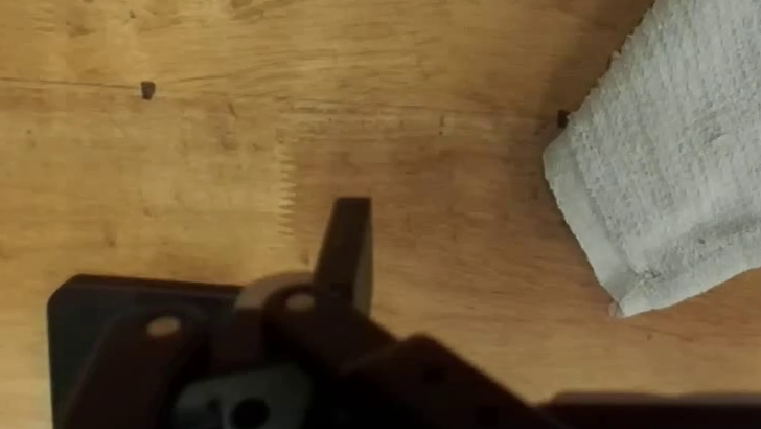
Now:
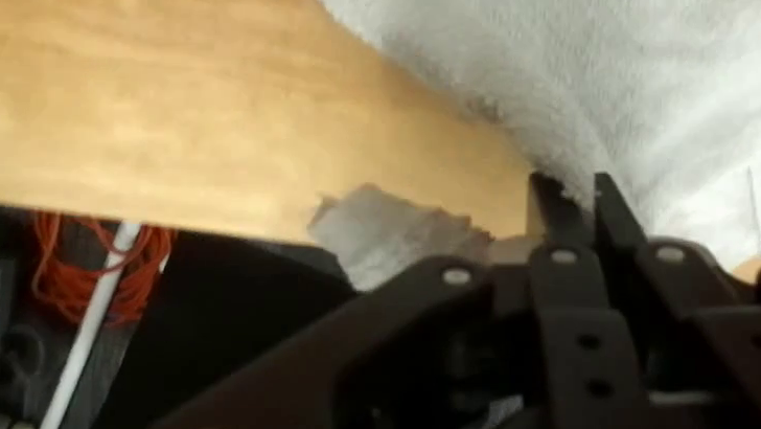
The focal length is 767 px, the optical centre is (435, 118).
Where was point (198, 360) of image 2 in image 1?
out of view
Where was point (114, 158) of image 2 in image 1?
hidden
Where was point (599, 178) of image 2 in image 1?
on the gripper
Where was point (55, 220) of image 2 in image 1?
hidden
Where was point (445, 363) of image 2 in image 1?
on the gripper
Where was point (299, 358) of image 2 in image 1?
on the gripper
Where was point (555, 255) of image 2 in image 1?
on the gripper
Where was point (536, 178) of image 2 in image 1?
on the gripper
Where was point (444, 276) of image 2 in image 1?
on the gripper
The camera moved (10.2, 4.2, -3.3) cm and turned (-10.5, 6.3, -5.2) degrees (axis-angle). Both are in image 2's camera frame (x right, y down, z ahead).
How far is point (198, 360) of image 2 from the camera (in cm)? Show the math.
In image 1: out of view, so can't triangulate
Depth by eye ~ 109.3 cm
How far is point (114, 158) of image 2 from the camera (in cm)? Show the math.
In image 1: hidden, so can't triangulate
Depth by eye ~ 32.9 cm
